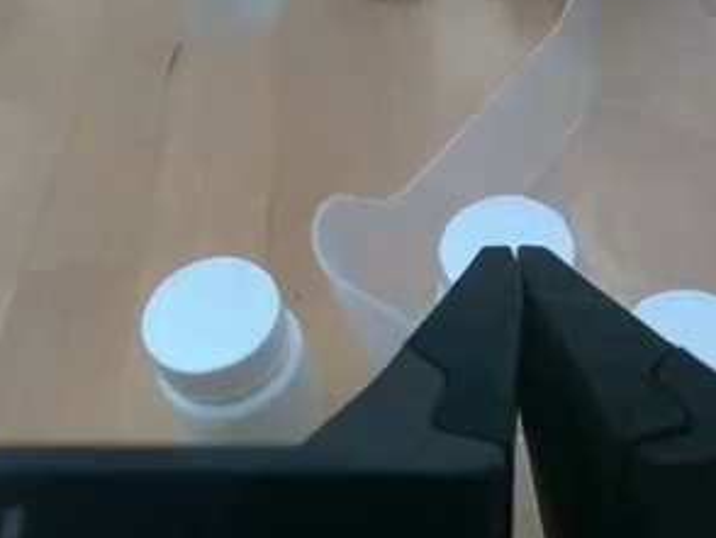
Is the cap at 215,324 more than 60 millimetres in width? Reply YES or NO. NO
